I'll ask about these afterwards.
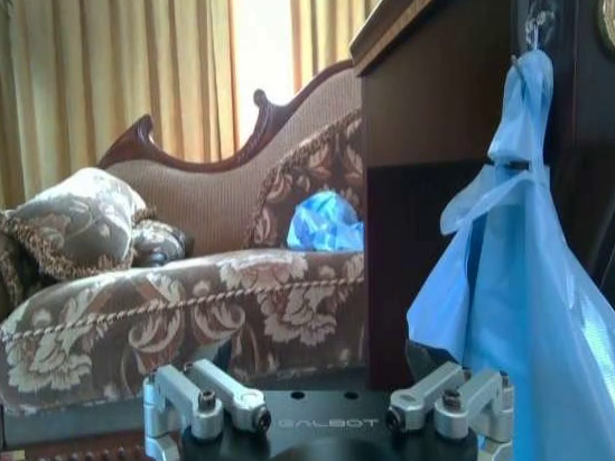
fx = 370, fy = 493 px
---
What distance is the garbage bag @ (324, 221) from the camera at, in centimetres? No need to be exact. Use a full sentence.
The garbage bag @ (324, 221) appears at a camera distance of 135 cm.
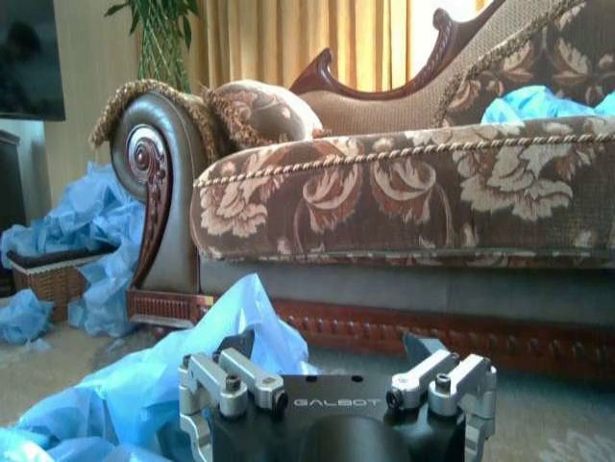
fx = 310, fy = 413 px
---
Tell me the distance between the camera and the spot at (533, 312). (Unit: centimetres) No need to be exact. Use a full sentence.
From the look of it, the spot at (533, 312) is 67 cm from the camera.
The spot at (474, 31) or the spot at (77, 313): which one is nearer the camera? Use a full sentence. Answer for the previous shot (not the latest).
Looking at the spot at (474, 31) and the spot at (77, 313), what sits nearer the lens is the spot at (474, 31).
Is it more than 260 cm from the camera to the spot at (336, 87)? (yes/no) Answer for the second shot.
No.
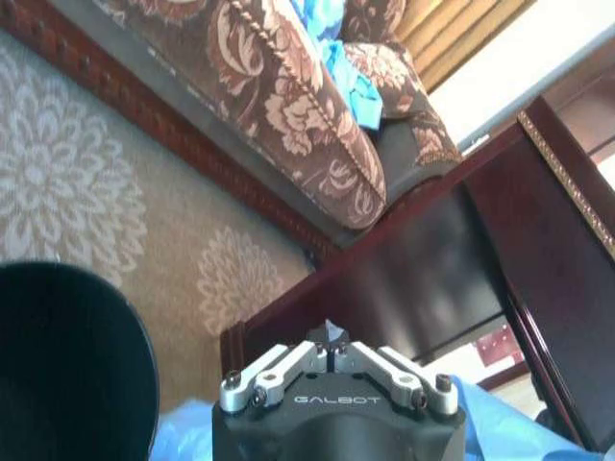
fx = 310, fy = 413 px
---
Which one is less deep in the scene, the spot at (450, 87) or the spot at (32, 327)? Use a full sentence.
From the camera's viewpoint, the closer of the spot at (450, 87) and the spot at (32, 327) is the spot at (32, 327).
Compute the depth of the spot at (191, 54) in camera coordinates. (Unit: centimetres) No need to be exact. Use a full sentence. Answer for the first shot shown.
The camera sees the spot at (191, 54) at a depth of 231 cm.
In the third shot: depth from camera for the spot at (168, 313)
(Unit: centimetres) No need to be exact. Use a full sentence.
Looking through the camera, the spot at (168, 313) is about 74 cm away.
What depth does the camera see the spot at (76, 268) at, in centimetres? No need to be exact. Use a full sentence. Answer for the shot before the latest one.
The range from the camera to the spot at (76, 268) is 126 cm.
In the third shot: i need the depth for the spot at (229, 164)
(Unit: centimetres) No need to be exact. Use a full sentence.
The distance between the lens and the spot at (229, 164) is 92 cm.
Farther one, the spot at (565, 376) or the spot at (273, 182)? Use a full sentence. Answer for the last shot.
Of the spot at (565, 376) and the spot at (273, 182), the camera is farther from the spot at (273, 182).
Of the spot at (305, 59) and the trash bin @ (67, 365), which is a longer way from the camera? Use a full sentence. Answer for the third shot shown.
Comparing the trash bin @ (67, 365) and the spot at (305, 59), the more distant object is the spot at (305, 59).
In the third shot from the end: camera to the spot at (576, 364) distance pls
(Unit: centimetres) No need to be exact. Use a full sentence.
The spot at (576, 364) is at a depth of 19 cm.
